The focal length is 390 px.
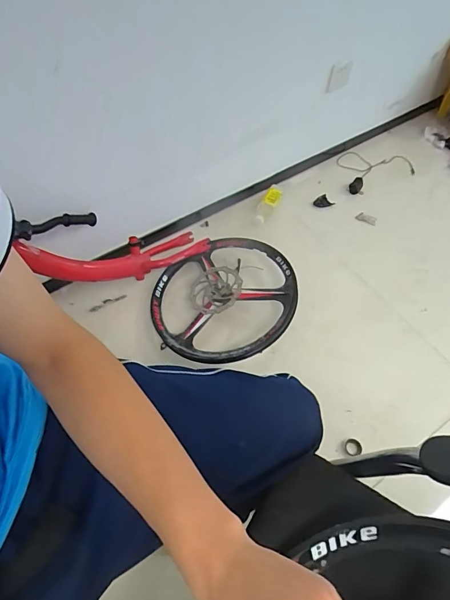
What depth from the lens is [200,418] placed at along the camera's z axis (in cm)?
46.8

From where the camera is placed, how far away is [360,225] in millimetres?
1393

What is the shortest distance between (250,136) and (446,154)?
100.5cm

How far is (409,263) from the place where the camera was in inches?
52.91

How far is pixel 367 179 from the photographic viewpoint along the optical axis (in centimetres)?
151.8

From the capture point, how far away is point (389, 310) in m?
1.203

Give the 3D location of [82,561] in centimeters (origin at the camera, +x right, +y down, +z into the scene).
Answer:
(-14.8, 27.1, 40.6)

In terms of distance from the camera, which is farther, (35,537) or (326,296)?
(326,296)

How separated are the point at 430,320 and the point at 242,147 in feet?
2.476

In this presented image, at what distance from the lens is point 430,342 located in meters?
1.148

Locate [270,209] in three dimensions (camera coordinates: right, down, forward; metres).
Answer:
(0.156, -0.307, 1.327)

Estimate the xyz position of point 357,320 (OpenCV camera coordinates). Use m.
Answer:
(0.394, 0.062, 1.160)

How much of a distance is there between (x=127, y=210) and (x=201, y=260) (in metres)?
0.270

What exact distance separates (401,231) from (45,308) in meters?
1.369

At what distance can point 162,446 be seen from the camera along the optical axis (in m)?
0.320

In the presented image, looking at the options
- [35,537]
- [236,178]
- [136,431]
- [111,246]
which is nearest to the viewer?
[136,431]

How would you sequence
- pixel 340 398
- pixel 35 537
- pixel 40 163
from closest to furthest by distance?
pixel 35 537 → pixel 40 163 → pixel 340 398

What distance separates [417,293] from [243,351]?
65.5cm

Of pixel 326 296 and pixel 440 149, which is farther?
pixel 440 149

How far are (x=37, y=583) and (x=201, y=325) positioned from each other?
0.708 meters

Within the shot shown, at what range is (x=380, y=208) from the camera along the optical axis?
56.41 inches

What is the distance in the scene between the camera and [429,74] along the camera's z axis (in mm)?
1569
